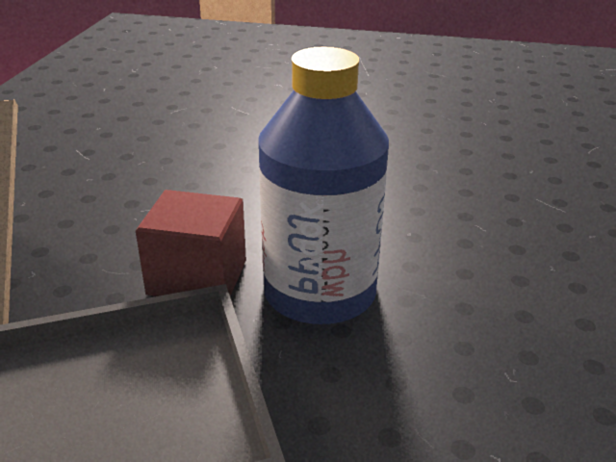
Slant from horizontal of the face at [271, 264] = 90 deg
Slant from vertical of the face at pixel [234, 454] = 90 deg
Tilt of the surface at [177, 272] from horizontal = 90 deg
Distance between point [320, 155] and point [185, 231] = 0.085m
